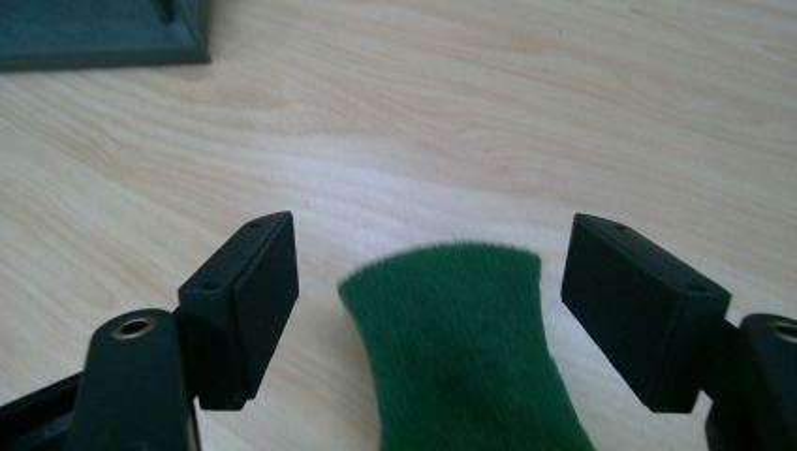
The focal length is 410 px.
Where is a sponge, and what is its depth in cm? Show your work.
Position in the image: (440, 303)
Edges: (374, 384), (544, 337)
Apparent span = sqrt((544 - 374)**2 + (384 - 337)**2) = 176 px
Actual span ~ 6.0 cm
Depth = focal length * actual span / apparent span = 410 * 6.0 / 176 = 14.0 cm
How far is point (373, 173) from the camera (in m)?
0.20
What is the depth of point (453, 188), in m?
0.20
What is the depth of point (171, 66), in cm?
24.0
